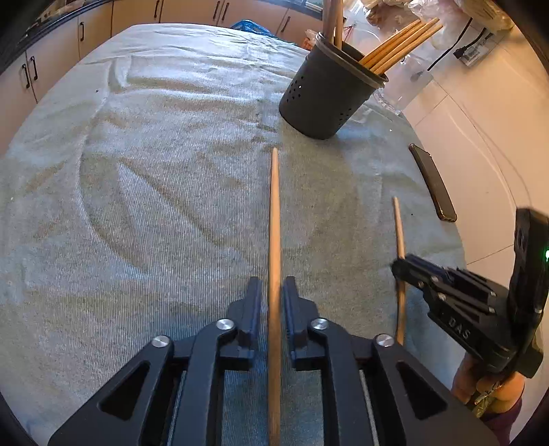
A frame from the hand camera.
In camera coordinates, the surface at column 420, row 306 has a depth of 18 cm.
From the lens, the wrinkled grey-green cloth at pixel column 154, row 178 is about 13 cm away.
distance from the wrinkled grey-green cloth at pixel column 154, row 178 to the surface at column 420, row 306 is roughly 28 cm
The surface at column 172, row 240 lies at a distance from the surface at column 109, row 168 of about 8 cm.
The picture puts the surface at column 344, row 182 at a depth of 20 cm.
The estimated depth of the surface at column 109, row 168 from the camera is 12 cm.
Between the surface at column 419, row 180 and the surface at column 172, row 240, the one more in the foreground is the surface at column 172, row 240.
